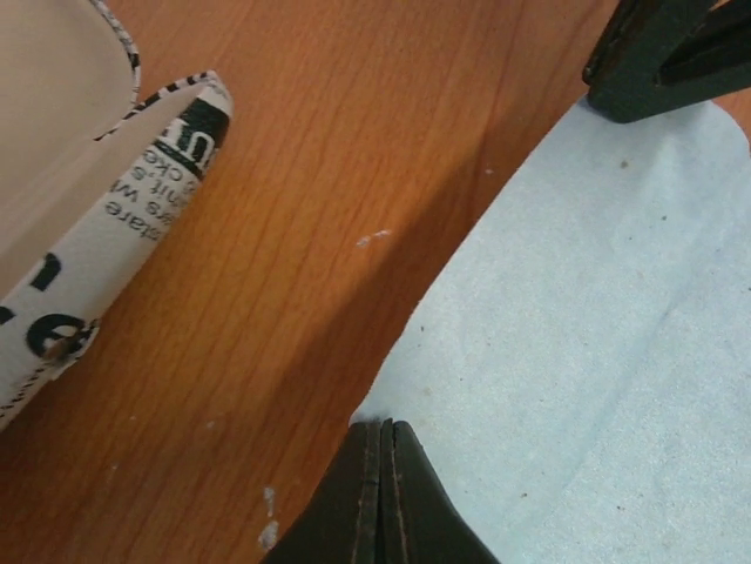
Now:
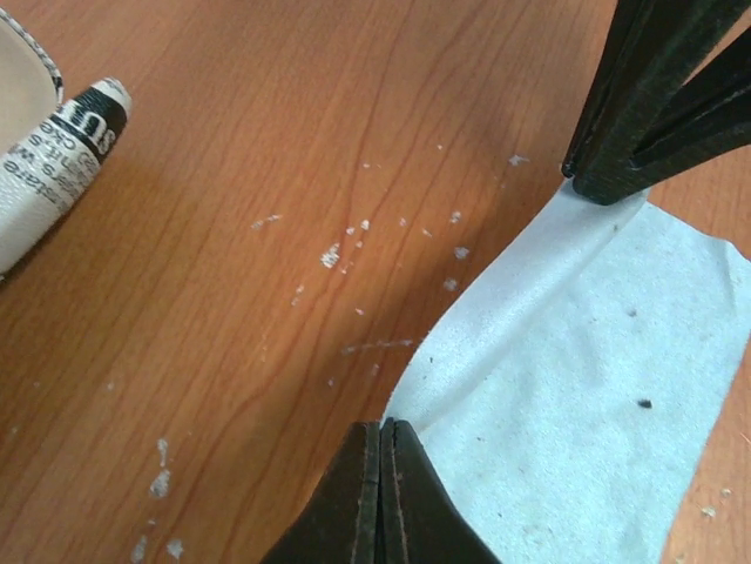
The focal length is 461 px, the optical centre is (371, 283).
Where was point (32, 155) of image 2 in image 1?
[135, 192]
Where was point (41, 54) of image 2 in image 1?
[116, 26]
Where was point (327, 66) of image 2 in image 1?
[441, 37]
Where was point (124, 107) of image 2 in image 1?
[230, 116]
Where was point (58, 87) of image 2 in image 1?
[134, 67]
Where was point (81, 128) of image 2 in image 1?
[188, 154]
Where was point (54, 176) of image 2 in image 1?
[159, 215]
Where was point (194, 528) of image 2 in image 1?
out of view
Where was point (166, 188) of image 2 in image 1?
[258, 191]
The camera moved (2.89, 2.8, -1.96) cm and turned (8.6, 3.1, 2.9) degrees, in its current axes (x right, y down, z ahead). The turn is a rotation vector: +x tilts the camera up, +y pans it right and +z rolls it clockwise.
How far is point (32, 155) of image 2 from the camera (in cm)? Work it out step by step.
Match in image 1: (135, 192)
Lens distortion: small
With the camera's turn undone = (135, 192) rotated by (-8.6, -3.1, -2.9) degrees = (104, 273)
Parallax in y = 273 − 155 = 118 px
Pixels from centre = 273 − 283 = -10 px
Depth = (focal length × move down − pixels from centre × move ahead) ÷ parallax = (461 × 2.8 − (-10) × (-1.96)) ÷ 118 = (1290.8 − 19.6) ÷ 118 = 1271.2 ÷ 118 = 10.8 cm
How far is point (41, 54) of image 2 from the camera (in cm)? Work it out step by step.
Match in image 1: (116, 26)
Lens distortion: small
With the camera's turn undone = (116, 26) rotated by (-8.6, -3.1, -2.9) degrees = (90, 117)
Parallax in y = 117 − 54 = 63 px
Pixels from centre = 117 − 283 = -166 px
Depth = (focal length × move down − pixels from centre × move ahead) ÷ parallax = (461 × 2.8 − (-166) × (-1.96)) ÷ 63 = (1290.8 − 325.36) ÷ 63 = 965.44 ÷ 63 = 15.3 cm
